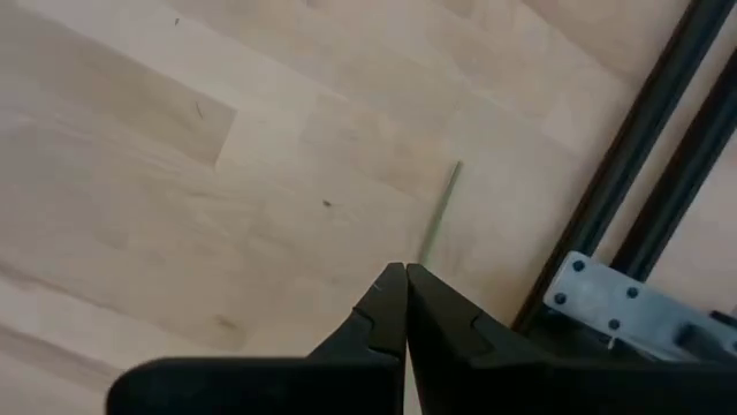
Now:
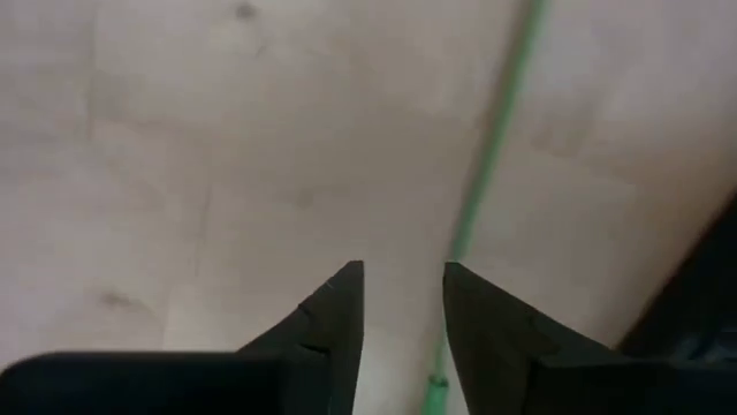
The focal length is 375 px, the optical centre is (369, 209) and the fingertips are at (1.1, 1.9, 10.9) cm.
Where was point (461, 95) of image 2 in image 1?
[412, 233]
